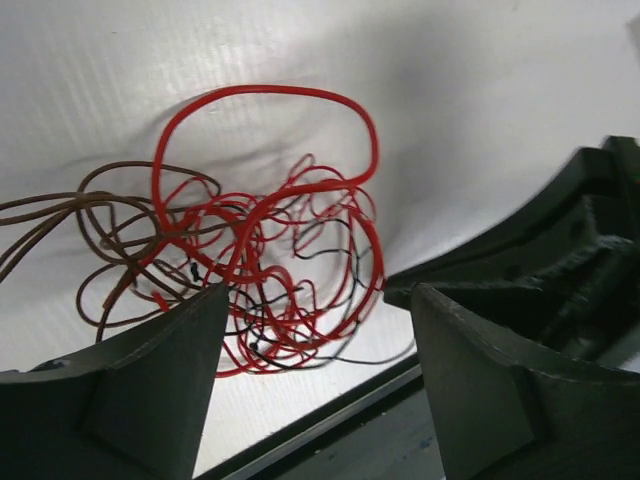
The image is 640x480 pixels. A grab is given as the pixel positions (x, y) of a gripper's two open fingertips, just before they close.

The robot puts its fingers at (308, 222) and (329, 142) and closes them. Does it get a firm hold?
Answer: Yes

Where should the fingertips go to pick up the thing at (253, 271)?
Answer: [[254, 162], [301, 218]]

